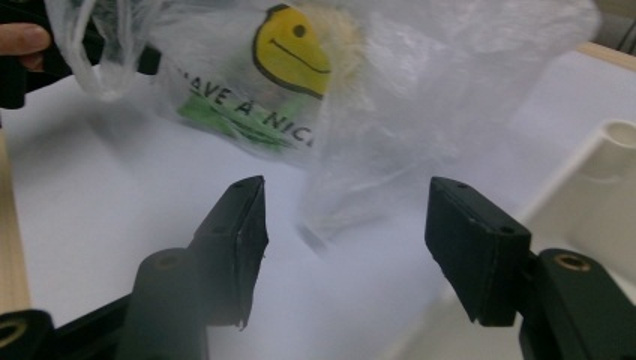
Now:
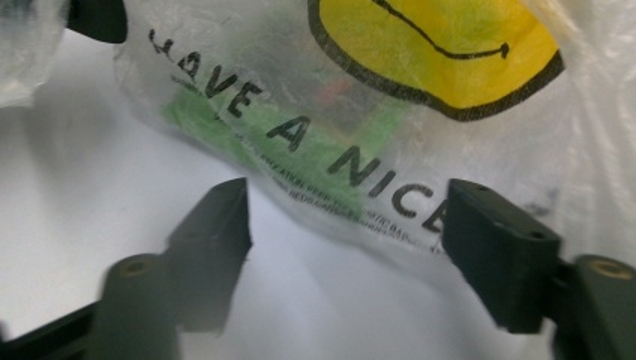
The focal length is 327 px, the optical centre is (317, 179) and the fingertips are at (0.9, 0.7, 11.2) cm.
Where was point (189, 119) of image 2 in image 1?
[195, 111]
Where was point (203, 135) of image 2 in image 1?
[201, 119]
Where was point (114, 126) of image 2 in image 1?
[145, 121]
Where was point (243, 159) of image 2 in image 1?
[224, 131]
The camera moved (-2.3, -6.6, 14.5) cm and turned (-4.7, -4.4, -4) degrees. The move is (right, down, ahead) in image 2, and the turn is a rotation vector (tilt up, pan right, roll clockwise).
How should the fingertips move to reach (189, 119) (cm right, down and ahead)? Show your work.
Same point in image 1: (195, 111)
Lens distortion: small
Without the rotation = (195, 111) rotated by (4.7, 4.4, 4) degrees = (226, 77)
Disparity in y = 77 − 119 = -42 px
Pixels from centre = 77 − 179 = -102 px
Depth = (focal length × move down − pixels from centre × move ahead) / disparity = (327 × (-6.6) − (-102) × 14.5) / (-42) = (-2158.2 − (-1479)) / (-42) = -679.2 / (-42) = 16.2 cm
Right of the camera = (x − centre x) × depth / focal length = (189 − 317) × 16.2 / 327 = -6.3 cm
Down from the camera = (y − centre y) × depth / focal length = (119 − 179) × 16.2 / 327 = -3.0 cm
From the fingertips = (right, down, depth) − fingertips = (-6.3, -3.0, 16.2) − (0.9, 0.7, 11.2) = (-7.2, -3.7, 5.0) cm
Would the fingertips close on that exact spot? no
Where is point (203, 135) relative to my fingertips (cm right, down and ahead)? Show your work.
Same point in image 1: (201, 119)
Lens distortion: small
Without the rotation = (201, 119) rotated by (4.7, 4.4, 4) degrees = (232, 85)
Disparity in y = 85 − 135 = -50 px
Pixels from centre = 85 − 179 = -94 px
Depth = (focal length × move down − pixels from centre × move ahead) / disparity = (327 × (-6.6) − (-94) × 14.5) / (-50) = (-2158.2 − (-1363)) / (-50) = -795.2 / (-50) = 15.9 cm
Right of the camera = (x − centre x) × depth / focal length = (203 − 317) × 15.9 / 327 = -5.5 cm
Down from the camera = (y − centre y) × depth / focal length = (135 − 179) × 15.9 / 327 = -2.1 cm
From the fingertips = (right, down, depth) − fingertips = (-5.5, -2.1, 15.9) − (0.9, 0.7, 11.2) = (-6.4, -2.8, 4.7) cm
Would the fingertips close on that exact spot? no
